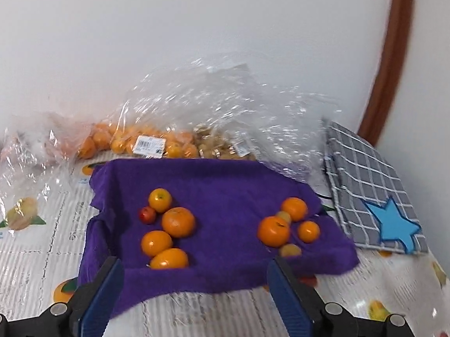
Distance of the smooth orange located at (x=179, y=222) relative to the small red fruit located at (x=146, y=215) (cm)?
That's roughly 4.8 cm.
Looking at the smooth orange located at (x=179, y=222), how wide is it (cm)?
Something like 4.2 cm.
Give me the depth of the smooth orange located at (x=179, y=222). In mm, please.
297 mm.
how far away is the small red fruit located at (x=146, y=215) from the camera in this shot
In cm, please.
It's about 31.3 cm away.
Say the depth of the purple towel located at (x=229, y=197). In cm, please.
About 38.5 cm from the camera.
